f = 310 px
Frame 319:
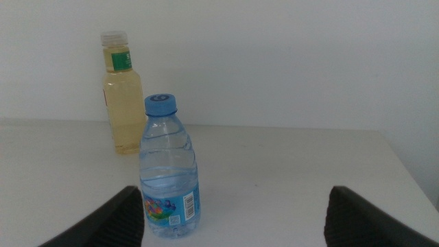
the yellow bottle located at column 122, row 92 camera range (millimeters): 508
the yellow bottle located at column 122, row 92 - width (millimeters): 60
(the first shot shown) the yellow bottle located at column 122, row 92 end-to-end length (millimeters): 209
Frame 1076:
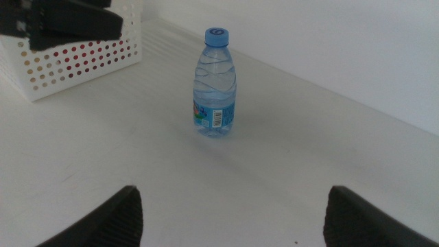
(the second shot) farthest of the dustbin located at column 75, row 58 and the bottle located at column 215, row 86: dustbin
